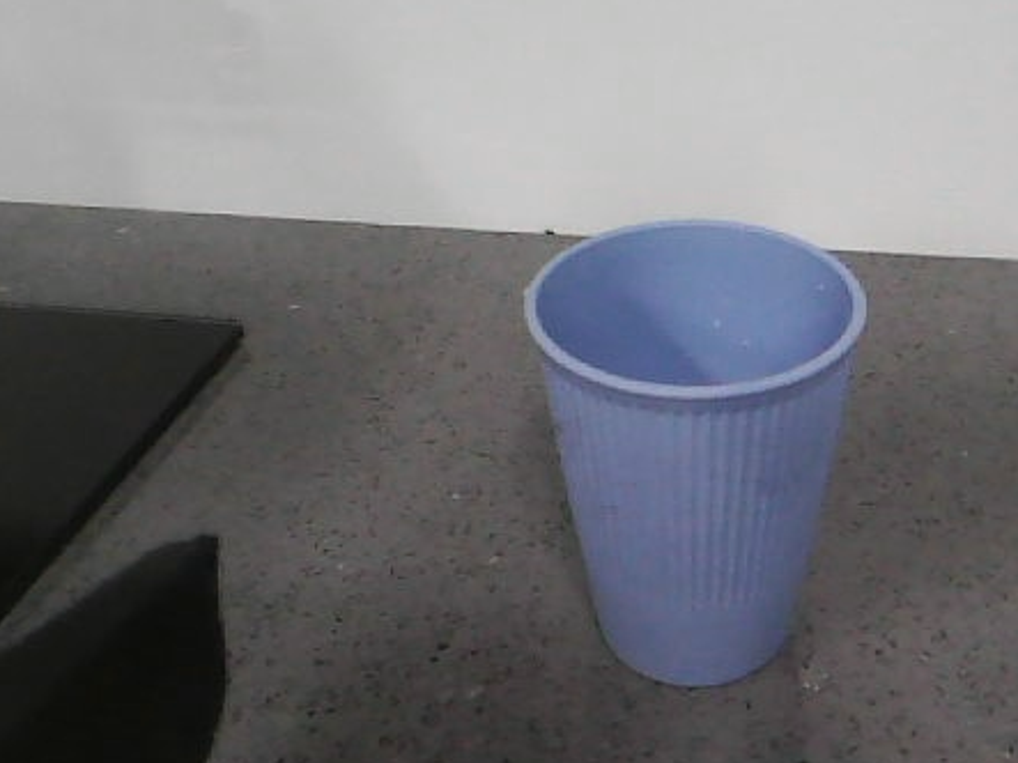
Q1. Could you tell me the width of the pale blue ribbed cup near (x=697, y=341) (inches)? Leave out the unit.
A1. 2.7

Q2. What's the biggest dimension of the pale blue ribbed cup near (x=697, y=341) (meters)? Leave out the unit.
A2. 0.119

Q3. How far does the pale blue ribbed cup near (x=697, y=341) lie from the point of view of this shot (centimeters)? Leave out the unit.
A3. 31.9

